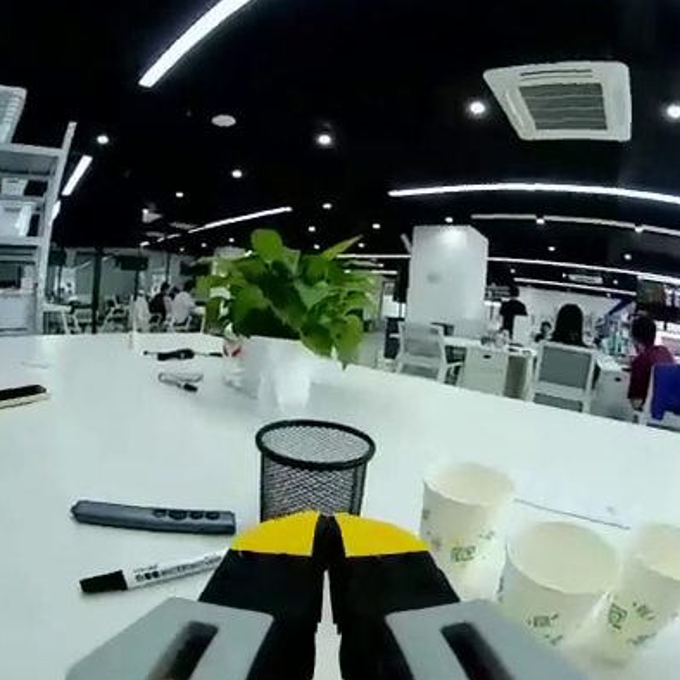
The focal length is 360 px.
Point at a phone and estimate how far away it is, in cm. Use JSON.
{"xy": [16, 396], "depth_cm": 48.3}
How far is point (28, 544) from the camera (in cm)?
19.0
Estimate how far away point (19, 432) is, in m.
0.378
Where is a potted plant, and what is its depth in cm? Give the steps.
Pixel: (295, 304)
Edge pixels: (240, 335), (365, 274)
Size in pixels = sqrt((365 - 240)**2 + (335 - 274)**2) = 139 px
Physical size ~ 26.9 cm
Distance = focal length * physical size / size in pixels = 360 * 26.9 / 139 = 69.7 cm
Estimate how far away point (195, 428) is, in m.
0.525
